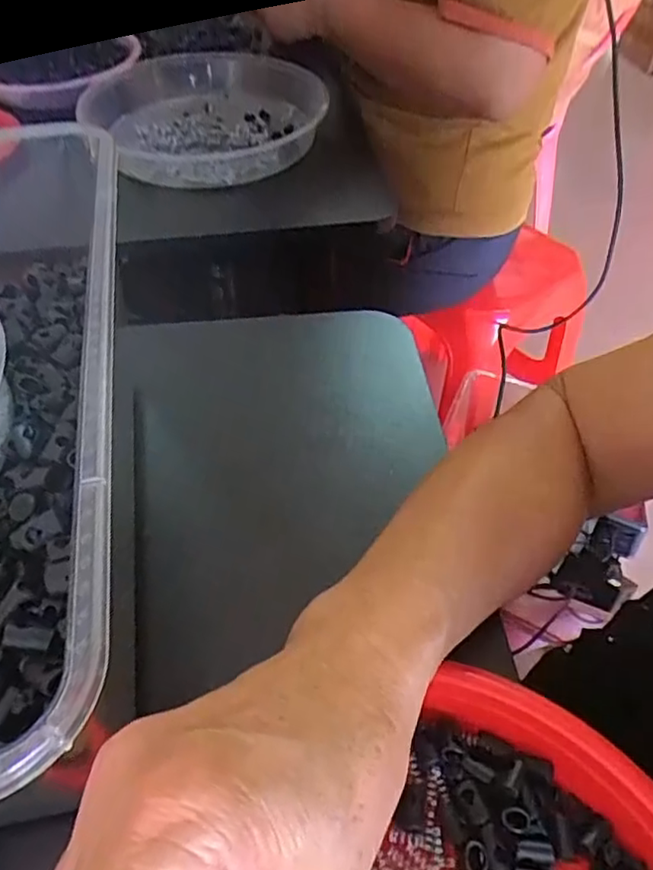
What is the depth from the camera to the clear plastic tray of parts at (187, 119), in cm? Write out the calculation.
Edge pixels: (76, 107), (329, 107)
True size across the line of sight ≈ 23.6 cm
Size in pixels = 329 - 76 = 253 px
Focal length ≈ 610 px
Distance = focal length * true size / size in pixels = 610 * 23.6 / 253 = 56.9 cm
